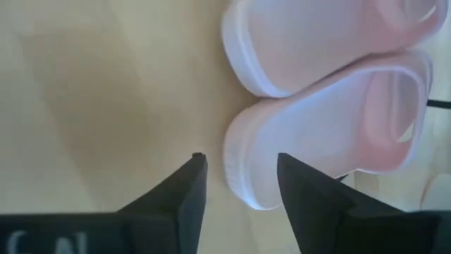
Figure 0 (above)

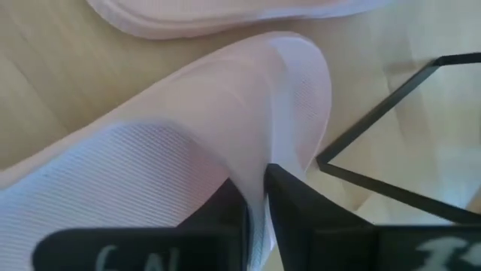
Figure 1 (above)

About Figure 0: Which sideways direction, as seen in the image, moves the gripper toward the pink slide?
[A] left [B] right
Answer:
B
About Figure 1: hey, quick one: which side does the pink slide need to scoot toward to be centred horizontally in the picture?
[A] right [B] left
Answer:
A
